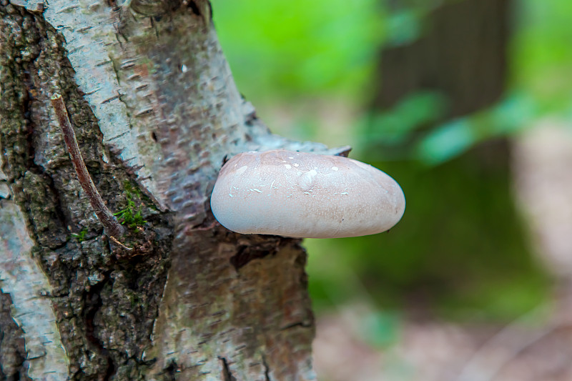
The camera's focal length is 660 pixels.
**Question:** I want to know how far the thin dry twig is from the camera. Answer in centimeters.
**Answer:** 30.8 cm

**Question:** the thin dry twig how wide
Answer in centimeters.
**Answer:** 0.5 cm

**Question:** Depth estimate for the white fungus cap, please. Answer in centimeters.
**Answer:** 33.7 cm

**Question:** Give me a length estimate for the white fungus cap. Answer in centimeters.
**Answer:** 10.0 cm

